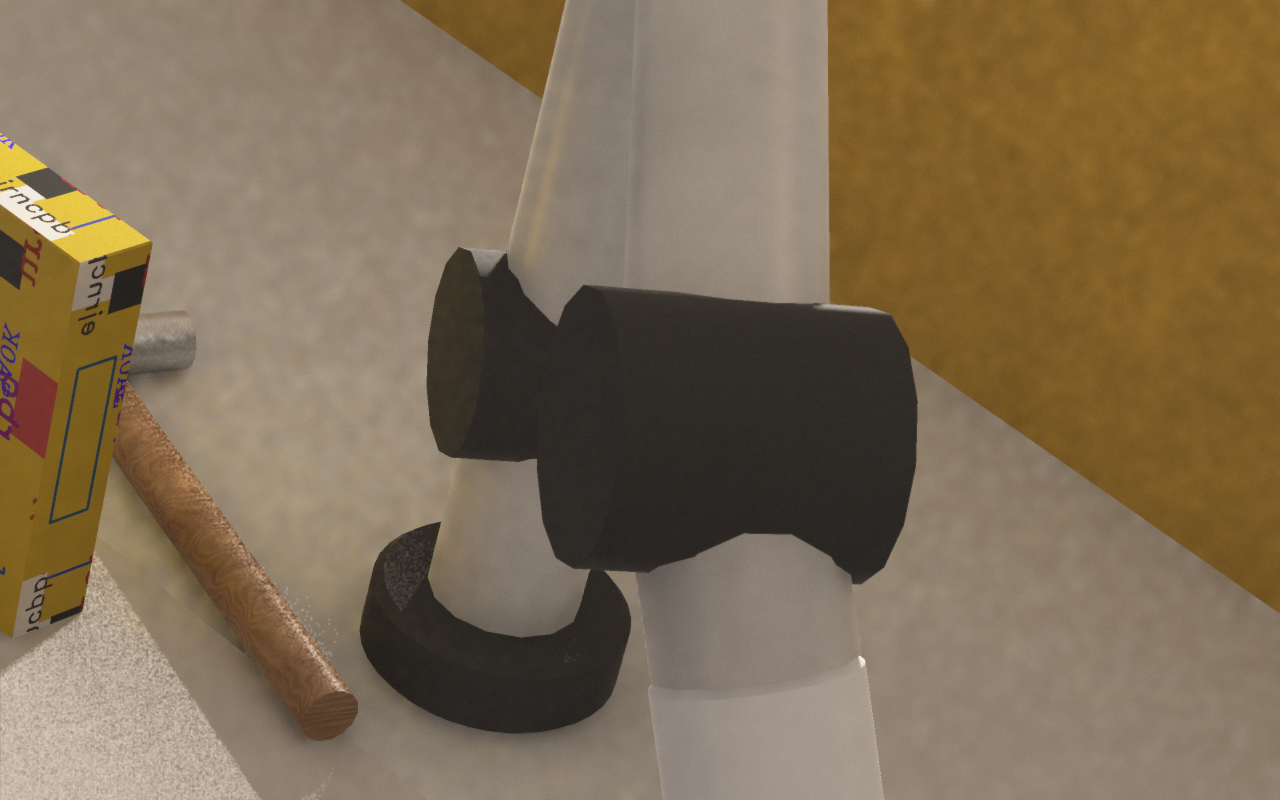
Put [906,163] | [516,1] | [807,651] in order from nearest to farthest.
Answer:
[807,651] < [906,163] < [516,1]

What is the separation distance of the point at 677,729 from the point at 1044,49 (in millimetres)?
749

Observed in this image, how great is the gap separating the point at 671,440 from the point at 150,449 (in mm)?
593

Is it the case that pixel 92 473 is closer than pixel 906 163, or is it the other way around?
pixel 92 473

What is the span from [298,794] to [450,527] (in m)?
0.130

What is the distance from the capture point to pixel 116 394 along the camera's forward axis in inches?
60.76

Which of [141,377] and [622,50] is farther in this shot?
[141,377]

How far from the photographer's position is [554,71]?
149.2cm

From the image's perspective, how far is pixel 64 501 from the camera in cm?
155.4

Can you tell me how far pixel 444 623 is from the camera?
1594mm

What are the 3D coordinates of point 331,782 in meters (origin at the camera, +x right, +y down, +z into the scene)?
(-0.121, 0.151, 1.546)

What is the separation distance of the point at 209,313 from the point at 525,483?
0.314 metres

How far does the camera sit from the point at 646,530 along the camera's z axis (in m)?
1.129

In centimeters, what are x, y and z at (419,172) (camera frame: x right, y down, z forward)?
(-11.1, -11.5, 198.2)

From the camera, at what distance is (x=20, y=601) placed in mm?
1566

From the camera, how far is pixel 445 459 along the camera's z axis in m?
1.763

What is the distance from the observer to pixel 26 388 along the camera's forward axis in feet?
5.006

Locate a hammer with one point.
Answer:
[221,543]
